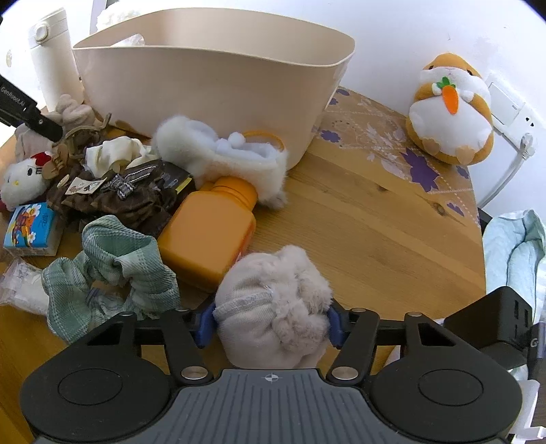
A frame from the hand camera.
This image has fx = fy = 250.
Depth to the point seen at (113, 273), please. around 11.4 cm
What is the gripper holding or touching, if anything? It has a soft, rounded, whitish object between its fingers.
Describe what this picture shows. A black gripper is at a wooden table with a pile of mixed items, including cloth, soft objects and an orange object, next to a pale bin, with an orange-and-white plush toy off to the right.
